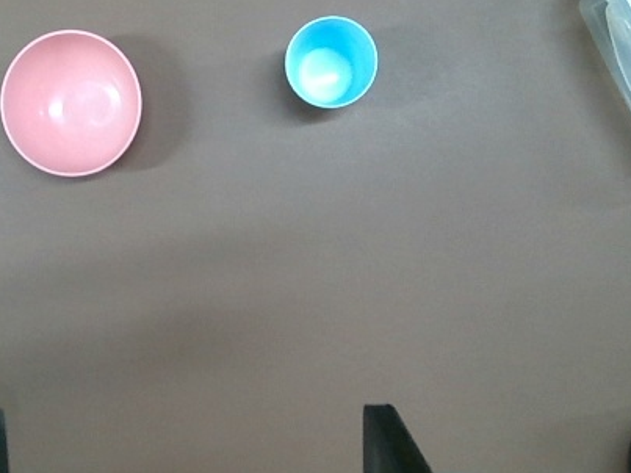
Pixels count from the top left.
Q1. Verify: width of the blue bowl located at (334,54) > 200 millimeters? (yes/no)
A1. no

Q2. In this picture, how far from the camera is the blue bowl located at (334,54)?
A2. Maybe 58.0 centimeters.

